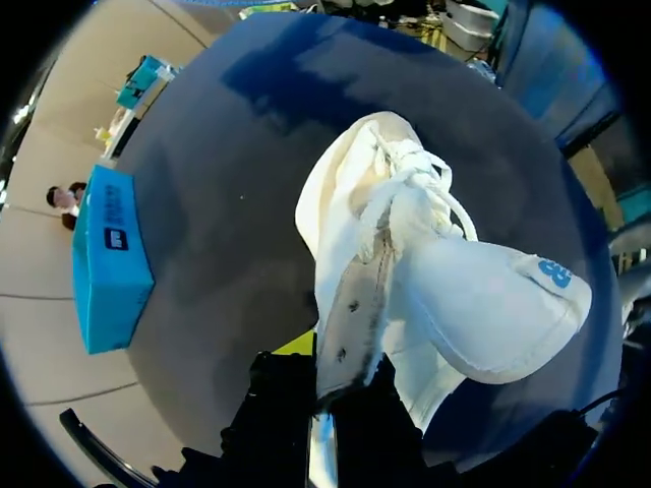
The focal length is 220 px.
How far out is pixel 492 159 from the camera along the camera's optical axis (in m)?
0.174

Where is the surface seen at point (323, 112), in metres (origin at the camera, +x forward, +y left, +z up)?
(0.239, 0.000, 0.177)

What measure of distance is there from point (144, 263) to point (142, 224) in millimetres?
100

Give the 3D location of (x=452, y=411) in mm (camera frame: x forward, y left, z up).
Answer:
(158, -145, -184)

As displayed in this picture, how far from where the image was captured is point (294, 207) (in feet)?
0.773

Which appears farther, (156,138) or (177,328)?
(156,138)

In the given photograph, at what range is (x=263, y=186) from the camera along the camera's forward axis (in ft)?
0.825

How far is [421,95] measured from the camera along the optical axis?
203 mm

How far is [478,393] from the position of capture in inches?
6.01

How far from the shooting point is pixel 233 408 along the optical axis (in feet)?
0.781

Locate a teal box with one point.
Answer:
(107,255)

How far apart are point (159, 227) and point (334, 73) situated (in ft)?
1.311

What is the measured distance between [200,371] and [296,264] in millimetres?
245

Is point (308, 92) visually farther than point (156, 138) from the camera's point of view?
No

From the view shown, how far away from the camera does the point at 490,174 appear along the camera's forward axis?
0.574ft

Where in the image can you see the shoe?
[407,234]

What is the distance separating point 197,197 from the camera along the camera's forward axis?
11.31 inches

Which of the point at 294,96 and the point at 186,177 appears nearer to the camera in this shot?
the point at 294,96

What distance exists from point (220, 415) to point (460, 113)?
1.846ft
